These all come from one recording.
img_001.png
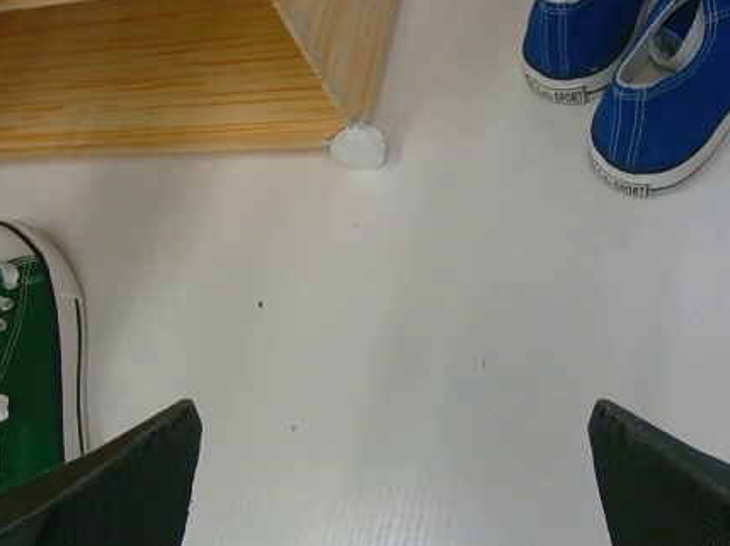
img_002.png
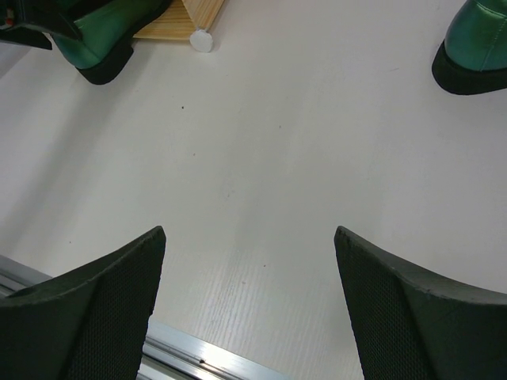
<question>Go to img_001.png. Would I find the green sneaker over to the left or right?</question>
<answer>Left.</answer>
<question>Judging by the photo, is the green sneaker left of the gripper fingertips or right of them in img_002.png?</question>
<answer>Right.</answer>
